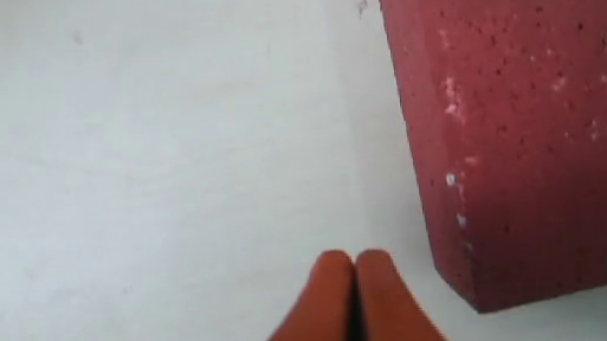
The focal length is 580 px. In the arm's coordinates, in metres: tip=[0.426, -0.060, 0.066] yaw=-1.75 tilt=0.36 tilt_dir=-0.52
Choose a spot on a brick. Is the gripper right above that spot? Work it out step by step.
Brick: at (555, 14)
Spot straight below the gripper: (322, 230)
Offset right in the picture ≈ 0.056 m
Offset up in the picture ≈ 0.064 m
Picture right, in the arm's axes = (cos(yaw), sin(yaw)) = (cos(-1.75), sin(-1.75)) = (-0.178, -0.984)
Picture up, in the arm's axes = (-sin(yaw), cos(yaw)) = (0.984, -0.178)
Move = offset right × picture right + offset up × picture up = 0.056 × (-0.178, -0.984) + 0.064 × (0.984, -0.178) = (0.053, -0.066) m
Goal = tip + move = (0.426, -0.060) + (0.053, -0.066) = (0.479, -0.126) m
Length of the move = √(0.053² + (-0.066)²) = 0.085 m
Lined up (within 0.02 m)? 0.085 ≥ 0.02, so no
